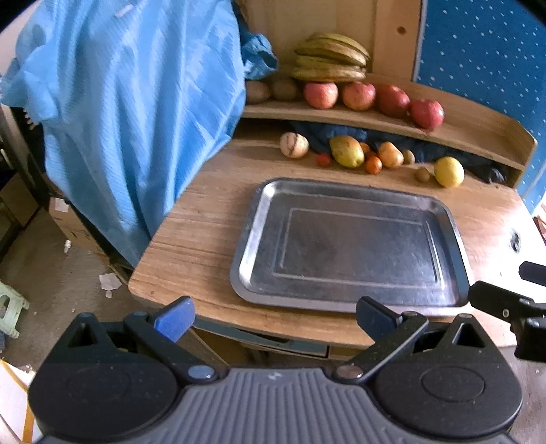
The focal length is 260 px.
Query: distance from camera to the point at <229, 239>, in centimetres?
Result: Looks like 36.0 centimetres.
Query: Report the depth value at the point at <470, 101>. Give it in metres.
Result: Estimated at 0.347 metres.
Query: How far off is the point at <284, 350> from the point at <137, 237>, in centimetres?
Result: Somewhere around 34.9 centimetres.
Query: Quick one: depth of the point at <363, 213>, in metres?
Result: About 0.363 metres from the camera.
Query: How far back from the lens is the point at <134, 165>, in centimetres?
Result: Around 35.6 centimetres.
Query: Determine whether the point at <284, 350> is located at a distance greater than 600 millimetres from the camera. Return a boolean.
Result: False
